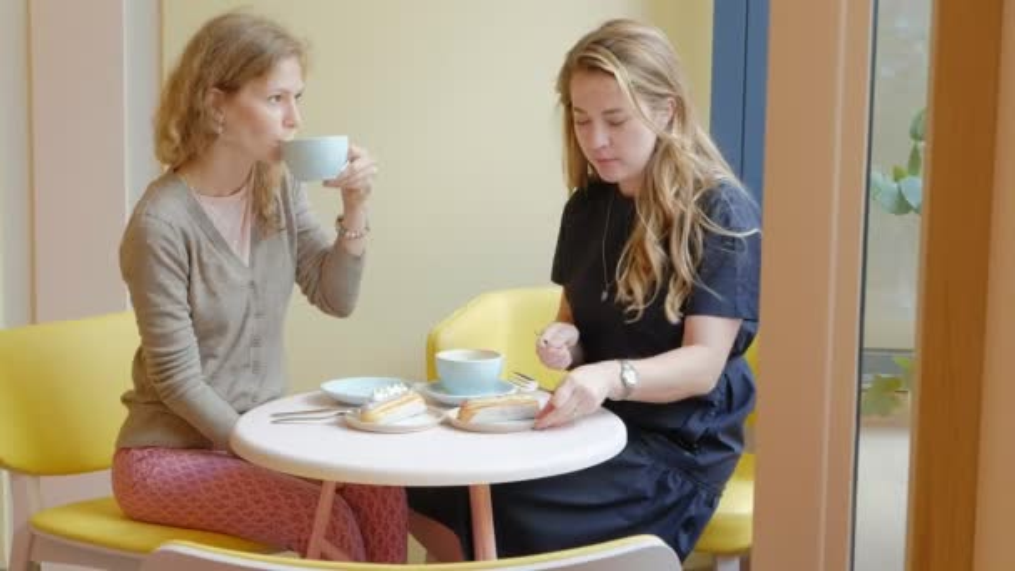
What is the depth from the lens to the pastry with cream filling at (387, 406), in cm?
372.9
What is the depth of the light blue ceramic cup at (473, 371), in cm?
383.9
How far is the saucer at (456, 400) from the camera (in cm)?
387.2
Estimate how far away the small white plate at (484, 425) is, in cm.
367.8
